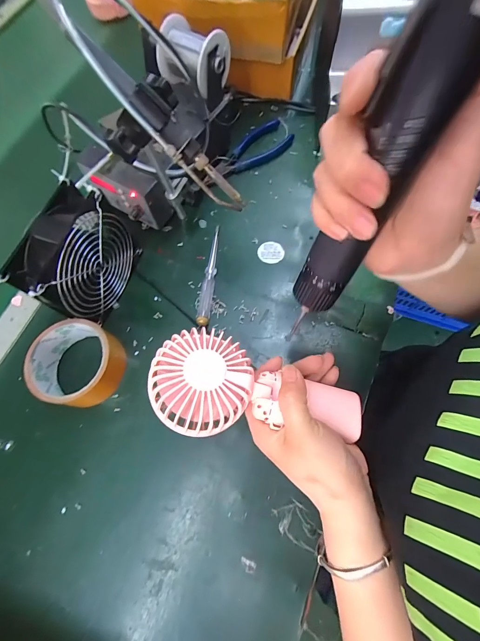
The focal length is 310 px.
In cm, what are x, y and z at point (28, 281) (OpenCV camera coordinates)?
(-20.5, -3.8, 29.7)

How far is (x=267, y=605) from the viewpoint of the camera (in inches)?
10.85

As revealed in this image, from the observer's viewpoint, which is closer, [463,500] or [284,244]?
[463,500]

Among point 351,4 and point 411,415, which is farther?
point 351,4

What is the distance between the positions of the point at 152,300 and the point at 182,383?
0.587ft

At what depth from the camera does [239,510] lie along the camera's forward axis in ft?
1.001

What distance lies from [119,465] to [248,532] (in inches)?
5.79

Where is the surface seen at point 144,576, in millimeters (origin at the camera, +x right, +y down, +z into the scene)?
(-90, 242, 290)

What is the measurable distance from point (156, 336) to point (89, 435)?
0.129 m

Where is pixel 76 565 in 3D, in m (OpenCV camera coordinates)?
(-0.157, 0.235, 0.294)

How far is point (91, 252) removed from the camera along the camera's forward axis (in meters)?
0.322

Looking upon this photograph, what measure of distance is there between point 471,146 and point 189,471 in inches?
13.43

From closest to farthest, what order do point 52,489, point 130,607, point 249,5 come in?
point 130,607, point 52,489, point 249,5

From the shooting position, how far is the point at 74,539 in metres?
0.300

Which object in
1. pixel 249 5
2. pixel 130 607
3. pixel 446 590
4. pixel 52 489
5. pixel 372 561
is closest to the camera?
pixel 446 590

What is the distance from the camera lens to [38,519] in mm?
309

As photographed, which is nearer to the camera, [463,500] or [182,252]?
[463,500]

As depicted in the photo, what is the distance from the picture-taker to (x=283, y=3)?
1.198 feet

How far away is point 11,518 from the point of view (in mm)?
310

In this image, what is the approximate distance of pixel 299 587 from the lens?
279 mm

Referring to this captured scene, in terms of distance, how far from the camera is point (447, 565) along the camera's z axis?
0.561 feet

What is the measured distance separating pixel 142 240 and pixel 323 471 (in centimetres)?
34.4

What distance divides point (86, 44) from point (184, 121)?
0.580 ft
